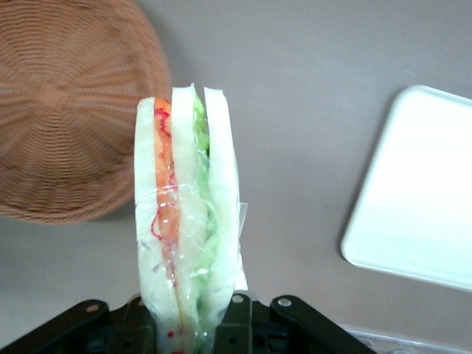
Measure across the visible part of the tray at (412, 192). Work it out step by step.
Actual size ≈ 27.4 cm
Edges: (404, 276), (444, 92)
Apparent size = √((444 − 404)² + (276 − 92)²) = 188 px
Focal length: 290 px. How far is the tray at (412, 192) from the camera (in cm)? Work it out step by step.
Distance = focal length × actual size / apparent size = 290 × 27.4 / 188 = 42.3 cm
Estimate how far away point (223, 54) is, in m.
0.352
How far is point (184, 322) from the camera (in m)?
0.102
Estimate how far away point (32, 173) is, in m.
0.368
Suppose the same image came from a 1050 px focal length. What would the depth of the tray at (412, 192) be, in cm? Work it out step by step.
Distance = focal length × actual size / apparent size = 1050 × 27.4 / 188 = 153.0 cm
